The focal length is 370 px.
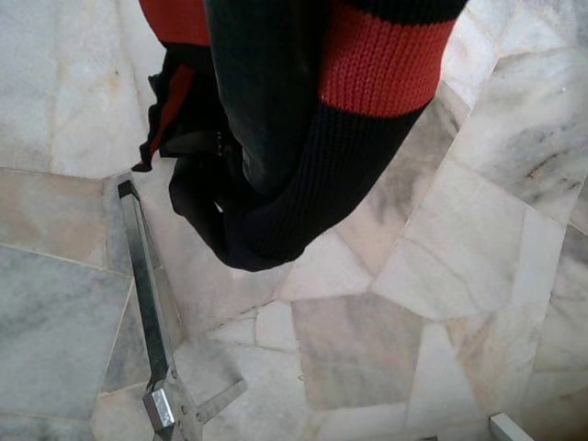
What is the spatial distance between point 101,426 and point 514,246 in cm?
86.9

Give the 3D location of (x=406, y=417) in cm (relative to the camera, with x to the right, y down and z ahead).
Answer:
(24.2, 41.4, 79.4)

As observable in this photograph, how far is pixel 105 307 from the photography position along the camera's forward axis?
2.011ft

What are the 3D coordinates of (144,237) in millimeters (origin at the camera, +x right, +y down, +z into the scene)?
(-209, 16, 516)

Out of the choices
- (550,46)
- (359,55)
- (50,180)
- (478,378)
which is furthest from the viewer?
(478,378)

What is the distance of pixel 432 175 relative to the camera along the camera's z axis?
2.297ft

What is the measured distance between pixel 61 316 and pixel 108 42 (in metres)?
0.44

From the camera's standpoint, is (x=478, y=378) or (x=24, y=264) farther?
(x=478, y=378)

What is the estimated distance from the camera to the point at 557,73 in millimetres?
721

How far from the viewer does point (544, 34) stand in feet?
2.28

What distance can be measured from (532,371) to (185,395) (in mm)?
827

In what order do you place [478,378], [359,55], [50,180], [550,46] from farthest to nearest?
[478,378]
[550,46]
[50,180]
[359,55]

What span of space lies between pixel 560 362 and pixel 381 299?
50.5cm

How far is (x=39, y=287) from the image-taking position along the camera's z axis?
1.922 feet

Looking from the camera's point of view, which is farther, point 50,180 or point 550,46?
point 550,46

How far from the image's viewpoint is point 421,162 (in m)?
0.69

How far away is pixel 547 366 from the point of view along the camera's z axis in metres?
0.85

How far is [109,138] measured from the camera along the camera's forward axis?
0.57 m

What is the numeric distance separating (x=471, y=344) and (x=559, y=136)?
0.47m

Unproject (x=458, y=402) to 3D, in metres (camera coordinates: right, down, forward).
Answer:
(0.365, 0.394, 0.817)

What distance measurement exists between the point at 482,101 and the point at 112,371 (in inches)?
32.65

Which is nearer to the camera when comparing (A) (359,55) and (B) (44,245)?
(A) (359,55)

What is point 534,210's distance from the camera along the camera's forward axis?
768 millimetres
